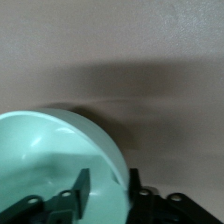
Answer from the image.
is the green bowl located at (31, 154) further away than 0.11 metres from cam
Write 1 for yes and 0 for no. Answer: 1
Camera-to-surface at (192, 81) range? Answer: approximately 0.131 metres
Check whether the surface at (41, 110) lies at a greater depth than the surface at (9, 61). Write 1 for yes and 0 for no. Answer: 0
Would you say the surface at (100, 22) is behind the surface at (99, 169), depth-wise, from the camera's view? Write 1 for yes and 0 for no. Answer: 0
Estimate the distance between the camera and the surface at (20, 12). Answer: approximately 0.153 metres
How far is the surface at (89, 217) from where the picture was taken? Answer: approximately 0.171 metres
